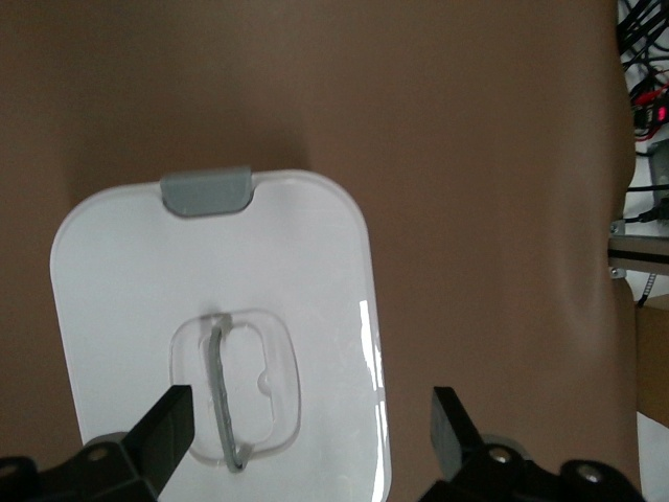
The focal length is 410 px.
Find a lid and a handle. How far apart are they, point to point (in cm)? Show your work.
Lid: at (125, 271), depth ~ 29.0 cm
Handle: at (220, 392), depth ~ 30.0 cm
Gap across the image ~ 11.1 cm
Depth gap = 30.0 - 29.0 = 1.0 cm
Total distance = sqrt(gap across the image**2 + depth gap**2) = sqrt(11.1**2 + 1.0**2) = 11.1 cm
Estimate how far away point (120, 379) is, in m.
0.30
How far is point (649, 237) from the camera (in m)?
0.49
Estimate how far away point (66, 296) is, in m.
0.28
